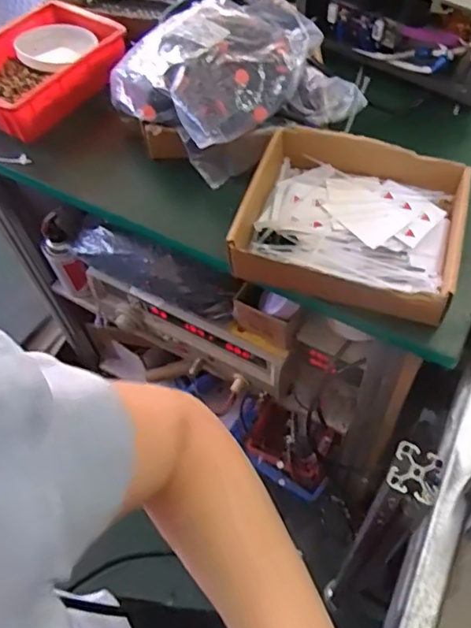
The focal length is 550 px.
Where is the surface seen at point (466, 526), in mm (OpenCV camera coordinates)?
(176, 159, 417)

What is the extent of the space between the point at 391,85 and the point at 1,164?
503mm

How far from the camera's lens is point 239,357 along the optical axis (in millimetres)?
837

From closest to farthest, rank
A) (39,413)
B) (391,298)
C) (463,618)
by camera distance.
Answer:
(39,413), (463,618), (391,298)

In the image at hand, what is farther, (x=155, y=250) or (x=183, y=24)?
(x=155, y=250)

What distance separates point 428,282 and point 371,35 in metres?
0.391

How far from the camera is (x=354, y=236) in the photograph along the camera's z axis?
555 millimetres

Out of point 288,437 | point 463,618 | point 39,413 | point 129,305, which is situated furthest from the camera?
point 288,437

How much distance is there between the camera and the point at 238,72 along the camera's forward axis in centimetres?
59.1

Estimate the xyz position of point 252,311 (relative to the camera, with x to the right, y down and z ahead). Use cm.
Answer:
(2.6, -0.7, 73.8)

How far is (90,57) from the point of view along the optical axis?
0.688 metres

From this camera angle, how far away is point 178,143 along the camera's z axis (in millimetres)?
633

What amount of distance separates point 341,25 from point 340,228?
0.343 m

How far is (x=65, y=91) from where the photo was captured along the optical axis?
683mm

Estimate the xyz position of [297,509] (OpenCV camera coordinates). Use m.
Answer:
(0.135, 0.398, 1.185)

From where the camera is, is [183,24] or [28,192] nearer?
[183,24]

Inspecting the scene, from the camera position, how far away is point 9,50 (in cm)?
73.8

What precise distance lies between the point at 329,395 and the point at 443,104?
452 mm

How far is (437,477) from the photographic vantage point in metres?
0.464

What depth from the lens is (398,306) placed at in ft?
1.634

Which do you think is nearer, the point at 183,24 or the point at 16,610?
the point at 16,610

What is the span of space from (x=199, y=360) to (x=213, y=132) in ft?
1.470

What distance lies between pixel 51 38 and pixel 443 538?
744 mm
